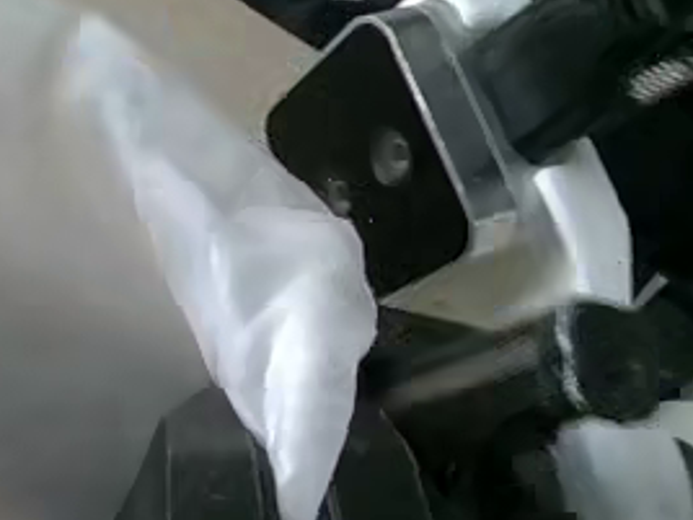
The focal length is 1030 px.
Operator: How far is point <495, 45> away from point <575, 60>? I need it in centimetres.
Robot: 1.4 centimetres.
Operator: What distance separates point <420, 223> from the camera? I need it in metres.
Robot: 0.140 metres.
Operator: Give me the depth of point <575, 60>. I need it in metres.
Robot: 0.130 metres.
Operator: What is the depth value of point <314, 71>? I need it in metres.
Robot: 0.148 metres.
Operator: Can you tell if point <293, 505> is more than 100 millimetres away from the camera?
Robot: No.
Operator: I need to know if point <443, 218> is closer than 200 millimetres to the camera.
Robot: Yes.
